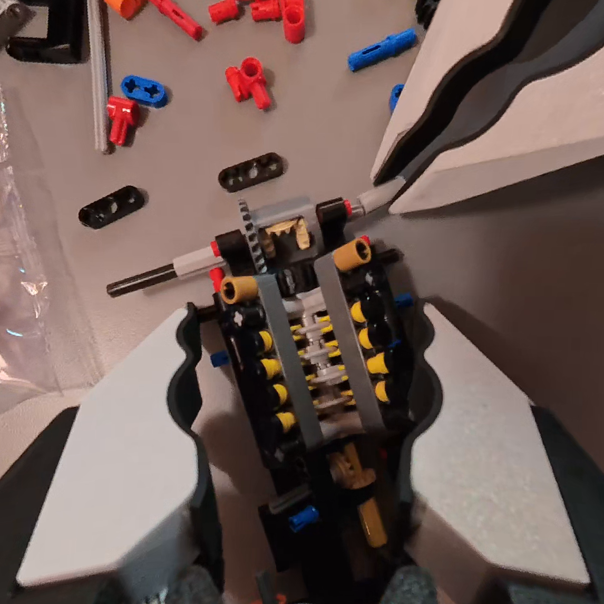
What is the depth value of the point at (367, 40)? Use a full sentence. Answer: The point at (367, 40) has a depth from the camera of 163 mm.
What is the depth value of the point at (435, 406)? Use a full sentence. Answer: The point at (435, 406) has a depth from the camera of 88 mm.
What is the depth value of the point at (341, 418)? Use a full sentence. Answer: The point at (341, 418) has a depth from the camera of 127 mm.
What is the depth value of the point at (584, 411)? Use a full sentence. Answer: The point at (584, 411) has a depth from the camera of 146 mm.
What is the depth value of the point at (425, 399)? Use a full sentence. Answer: The point at (425, 399) has a depth from the camera of 97 mm.
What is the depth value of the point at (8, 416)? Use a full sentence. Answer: The point at (8, 416) has a depth from the camera of 151 mm.
